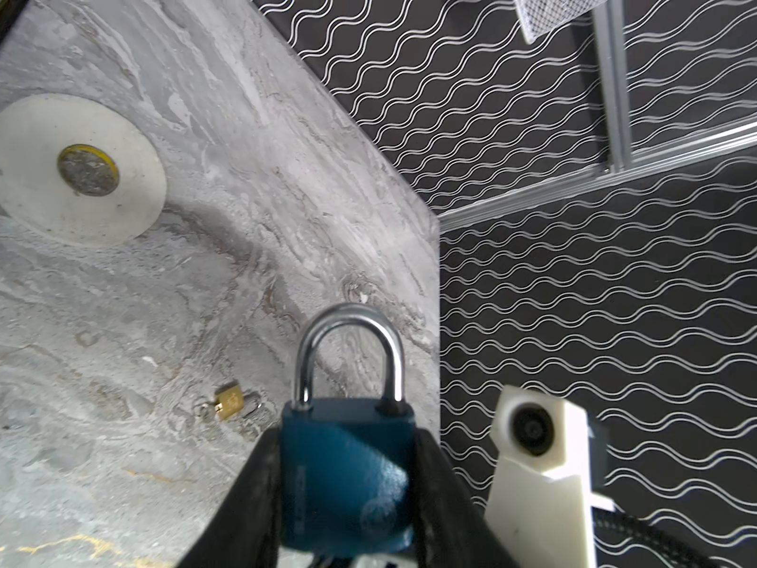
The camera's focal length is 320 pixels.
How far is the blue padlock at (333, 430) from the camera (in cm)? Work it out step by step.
Actual span ≈ 3.5 cm
Edge pixels: (281, 430), (413, 431)
Apparent span = √((413 - 281)² + (431 - 430)²) = 132 px
Distance from the camera = focal length × actual span / apparent span = 320 × 3.5 / 132 = 8.5 cm
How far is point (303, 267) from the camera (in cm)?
44.7
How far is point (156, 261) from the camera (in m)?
0.302
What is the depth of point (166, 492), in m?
0.276
